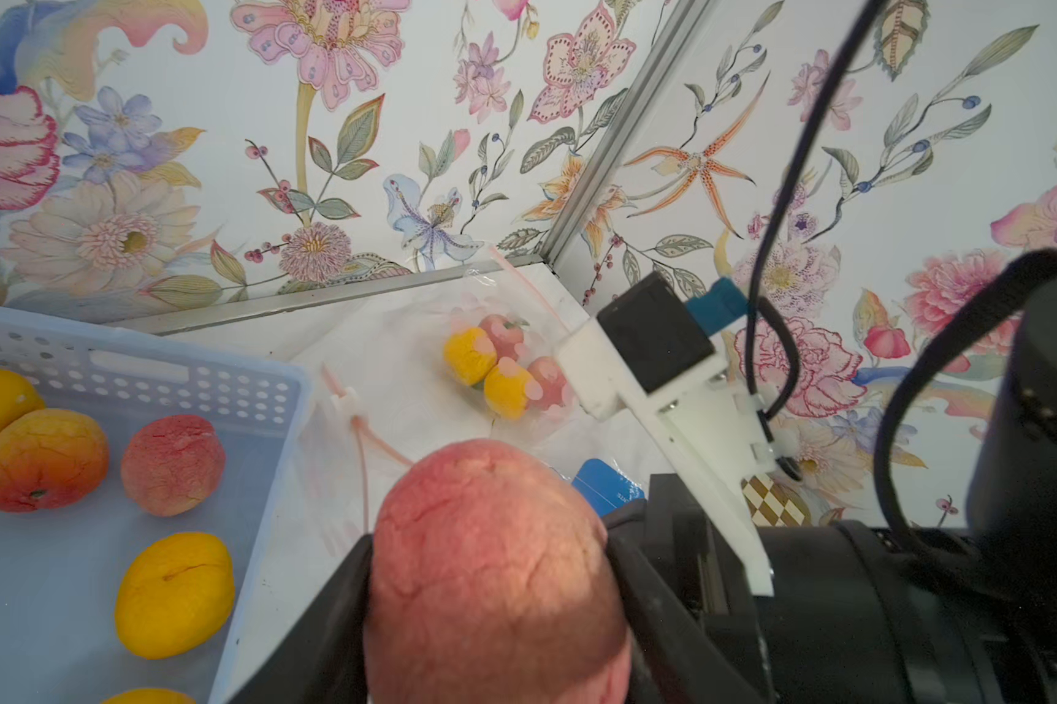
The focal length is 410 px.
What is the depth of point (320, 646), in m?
0.065
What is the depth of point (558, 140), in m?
0.657
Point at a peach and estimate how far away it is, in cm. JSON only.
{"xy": [175, 457], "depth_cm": 29.6}
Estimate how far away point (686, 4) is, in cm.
58.6
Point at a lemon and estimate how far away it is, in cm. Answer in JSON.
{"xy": [175, 598], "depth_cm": 24.9}
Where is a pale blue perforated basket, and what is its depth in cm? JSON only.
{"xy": [16, 579], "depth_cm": 26.6}
